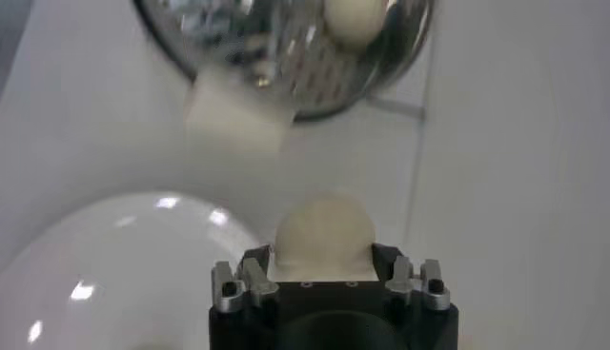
Out of the surface at <559, 273> and the surface at <15, 244>, the one further from the camera is the surface at <559, 273>.
The surface at <240, 211> is at a depth of 0.447m.
In the comparison between the surface at <521, 185> and the surface at <148, 87>, the closer to the camera is the surface at <148, 87>.
The depth at the surface at <537, 318> is 0.529m.
In this image, the depth of the surface at <570, 201> is roughly 0.561m.
From the surface at <521, 185> to the surface at <240, 211> it is 0.480m.
